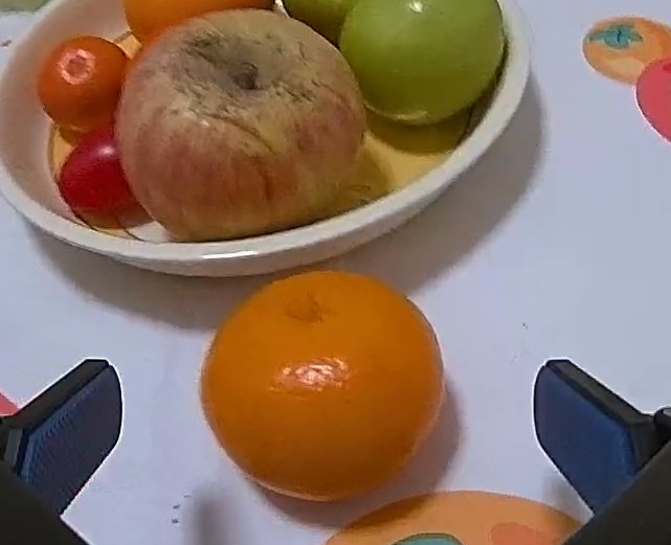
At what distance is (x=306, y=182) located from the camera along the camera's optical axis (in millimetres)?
207

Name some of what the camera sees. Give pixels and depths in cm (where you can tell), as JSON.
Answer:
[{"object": "loose orange", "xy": [320, 384], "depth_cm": 17.3}, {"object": "bowl", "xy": [406, 177]}]

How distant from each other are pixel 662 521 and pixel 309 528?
0.135 meters

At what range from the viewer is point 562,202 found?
255 mm

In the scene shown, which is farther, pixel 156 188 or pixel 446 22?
pixel 446 22

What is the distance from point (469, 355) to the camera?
0.731 feet

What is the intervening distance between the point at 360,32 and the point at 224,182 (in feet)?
0.266

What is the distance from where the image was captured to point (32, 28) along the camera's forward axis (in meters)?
0.295

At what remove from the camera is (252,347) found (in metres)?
0.183

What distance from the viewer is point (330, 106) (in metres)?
0.209

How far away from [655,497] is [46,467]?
0.079 m

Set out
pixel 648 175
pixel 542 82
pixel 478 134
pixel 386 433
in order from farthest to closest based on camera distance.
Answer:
pixel 542 82 > pixel 648 175 > pixel 478 134 > pixel 386 433

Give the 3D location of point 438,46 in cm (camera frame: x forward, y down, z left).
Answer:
(24.0, -7.2, -3.3)

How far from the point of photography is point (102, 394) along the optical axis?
12.5 centimetres

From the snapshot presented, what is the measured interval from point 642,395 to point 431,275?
0.075 metres

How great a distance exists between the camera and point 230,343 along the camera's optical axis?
0.616ft

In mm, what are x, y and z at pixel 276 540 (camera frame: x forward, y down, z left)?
(193, 70, 15)

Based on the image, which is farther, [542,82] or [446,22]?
[542,82]
